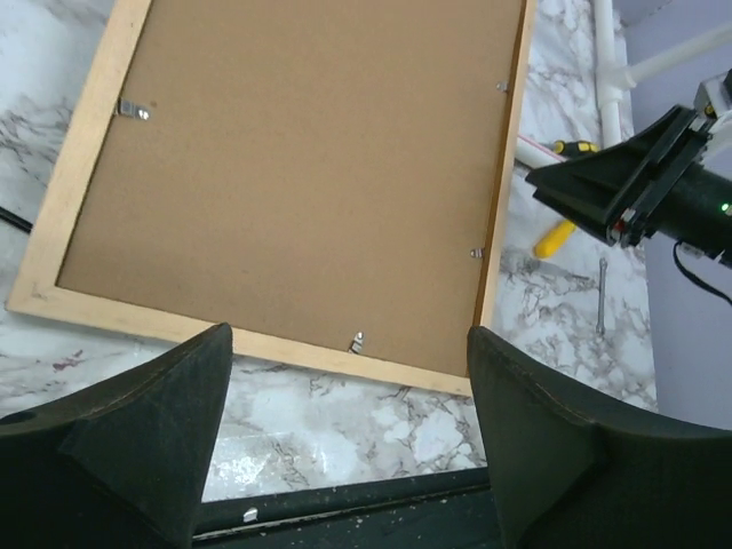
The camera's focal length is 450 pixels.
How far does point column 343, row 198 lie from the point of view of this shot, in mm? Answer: Its depth is about 321 mm.
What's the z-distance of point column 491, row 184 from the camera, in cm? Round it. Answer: Estimated at 42 cm.
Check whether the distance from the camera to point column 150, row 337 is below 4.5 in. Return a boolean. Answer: False
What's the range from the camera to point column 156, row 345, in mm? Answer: It's 254 mm away.
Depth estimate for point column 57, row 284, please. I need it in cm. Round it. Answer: Roughly 21 cm.
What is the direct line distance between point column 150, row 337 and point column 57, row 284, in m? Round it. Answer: It comes to 0.05 m.
